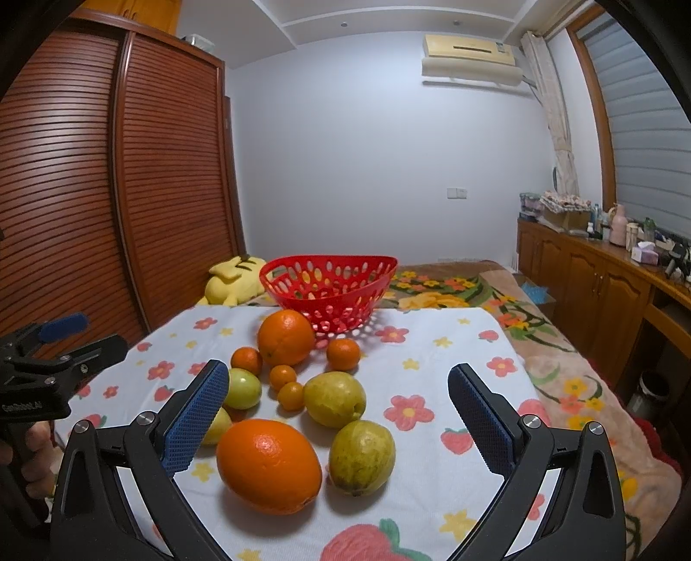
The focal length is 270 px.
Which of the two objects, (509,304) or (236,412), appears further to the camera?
(509,304)

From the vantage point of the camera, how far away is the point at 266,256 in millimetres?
2507

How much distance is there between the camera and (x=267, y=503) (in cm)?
13.3

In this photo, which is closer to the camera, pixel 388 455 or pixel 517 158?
pixel 388 455

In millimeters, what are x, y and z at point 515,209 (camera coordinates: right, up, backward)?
(1539, 662, -1878)

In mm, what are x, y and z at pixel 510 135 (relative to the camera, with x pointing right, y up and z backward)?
(1461, 1280, -1646)

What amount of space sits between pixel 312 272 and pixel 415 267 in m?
1.091

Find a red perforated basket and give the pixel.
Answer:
[330, 289]

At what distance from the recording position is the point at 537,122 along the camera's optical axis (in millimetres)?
1510

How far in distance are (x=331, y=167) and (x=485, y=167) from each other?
1305 millimetres

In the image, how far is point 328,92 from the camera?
1.826m

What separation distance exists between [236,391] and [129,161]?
37.00 inches

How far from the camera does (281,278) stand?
0.518 metres

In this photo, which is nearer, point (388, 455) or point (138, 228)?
point (388, 455)

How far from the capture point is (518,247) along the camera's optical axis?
1.925m

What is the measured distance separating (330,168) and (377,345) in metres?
2.009

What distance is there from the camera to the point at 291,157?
210.2 centimetres

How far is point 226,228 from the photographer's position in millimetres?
1345
